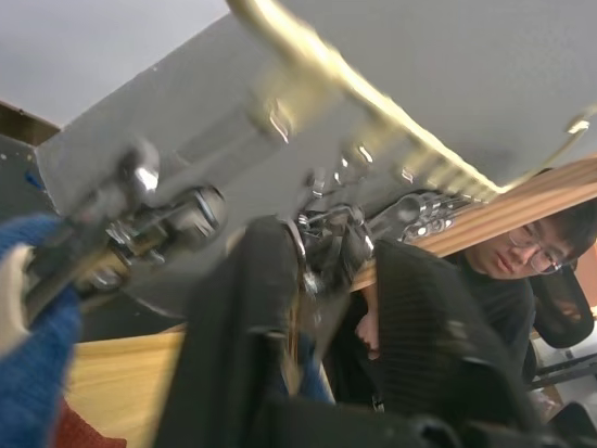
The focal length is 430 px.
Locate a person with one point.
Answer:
[509, 268]

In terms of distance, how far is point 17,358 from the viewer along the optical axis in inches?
3.95

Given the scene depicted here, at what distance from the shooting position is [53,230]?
11.1 centimetres

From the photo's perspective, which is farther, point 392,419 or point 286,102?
point 286,102

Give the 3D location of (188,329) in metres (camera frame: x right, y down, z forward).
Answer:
(-0.018, 0.017, 0.068)

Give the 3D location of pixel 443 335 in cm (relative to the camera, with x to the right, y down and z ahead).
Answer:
(2.4, 1.8, 7.0)

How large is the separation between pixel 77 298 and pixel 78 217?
23 millimetres

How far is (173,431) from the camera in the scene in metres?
0.056

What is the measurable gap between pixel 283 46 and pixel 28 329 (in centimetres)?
10.0

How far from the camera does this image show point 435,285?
0.254 ft

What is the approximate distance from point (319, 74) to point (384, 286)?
7.5 cm

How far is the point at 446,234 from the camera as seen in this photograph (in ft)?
1.590

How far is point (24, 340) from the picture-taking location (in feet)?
0.333

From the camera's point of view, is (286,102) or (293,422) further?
(286,102)

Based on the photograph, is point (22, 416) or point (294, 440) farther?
point (22, 416)

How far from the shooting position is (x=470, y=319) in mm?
71

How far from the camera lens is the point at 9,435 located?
0.100 metres

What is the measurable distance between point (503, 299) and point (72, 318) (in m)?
0.946
